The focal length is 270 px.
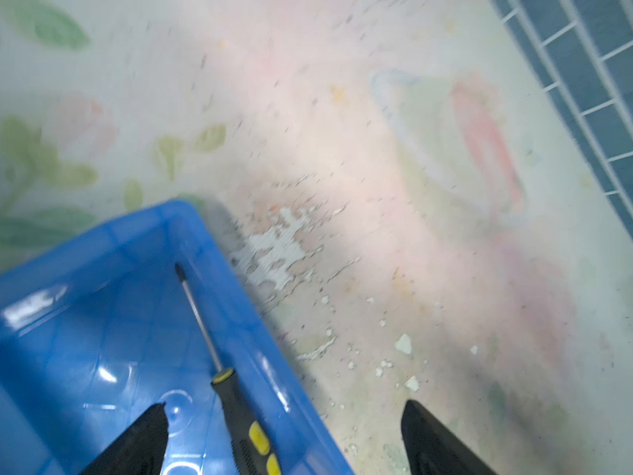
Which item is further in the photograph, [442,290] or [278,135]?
[442,290]

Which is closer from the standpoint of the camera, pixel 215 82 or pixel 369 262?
pixel 215 82

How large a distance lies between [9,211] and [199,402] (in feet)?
0.495

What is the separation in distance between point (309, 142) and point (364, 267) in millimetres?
112

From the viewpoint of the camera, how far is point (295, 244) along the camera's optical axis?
0.212 m

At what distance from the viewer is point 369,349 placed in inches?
9.27

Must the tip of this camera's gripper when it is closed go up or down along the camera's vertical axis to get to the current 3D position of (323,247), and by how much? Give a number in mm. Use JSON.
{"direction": "up", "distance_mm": 47}

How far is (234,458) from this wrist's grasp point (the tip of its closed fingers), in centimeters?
10.7

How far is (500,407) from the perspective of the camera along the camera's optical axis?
0.314 meters

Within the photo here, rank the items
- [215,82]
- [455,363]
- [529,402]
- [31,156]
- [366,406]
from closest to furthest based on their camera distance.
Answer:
1. [31,156]
2. [215,82]
3. [366,406]
4. [455,363]
5. [529,402]

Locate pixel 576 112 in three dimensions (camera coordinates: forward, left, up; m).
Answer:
(0.493, -0.412, 0.187)

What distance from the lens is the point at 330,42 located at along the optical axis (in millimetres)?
256

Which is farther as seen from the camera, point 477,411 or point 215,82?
point 477,411

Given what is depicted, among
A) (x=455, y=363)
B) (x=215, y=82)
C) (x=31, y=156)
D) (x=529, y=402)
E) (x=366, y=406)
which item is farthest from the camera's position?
(x=529, y=402)

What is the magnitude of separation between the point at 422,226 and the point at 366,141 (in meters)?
0.099

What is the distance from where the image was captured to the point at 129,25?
6.72 inches

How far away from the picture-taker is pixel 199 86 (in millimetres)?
189

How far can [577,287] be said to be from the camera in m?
0.431

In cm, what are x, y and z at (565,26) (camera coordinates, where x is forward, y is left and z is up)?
(43.0, -34.0, 27.3)

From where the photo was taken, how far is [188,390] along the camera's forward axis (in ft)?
0.518

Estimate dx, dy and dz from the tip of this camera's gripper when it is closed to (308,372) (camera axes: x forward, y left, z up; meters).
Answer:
(0.113, -0.005, -0.044)

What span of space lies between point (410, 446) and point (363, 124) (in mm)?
240

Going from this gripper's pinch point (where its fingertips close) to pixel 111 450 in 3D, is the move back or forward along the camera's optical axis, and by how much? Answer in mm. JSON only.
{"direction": "back", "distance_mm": 29}

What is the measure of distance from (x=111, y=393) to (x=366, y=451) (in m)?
0.200

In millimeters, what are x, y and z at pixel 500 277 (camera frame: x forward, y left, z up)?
(342, -214, -45)

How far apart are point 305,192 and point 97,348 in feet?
0.563

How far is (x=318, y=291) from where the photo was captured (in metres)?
0.217
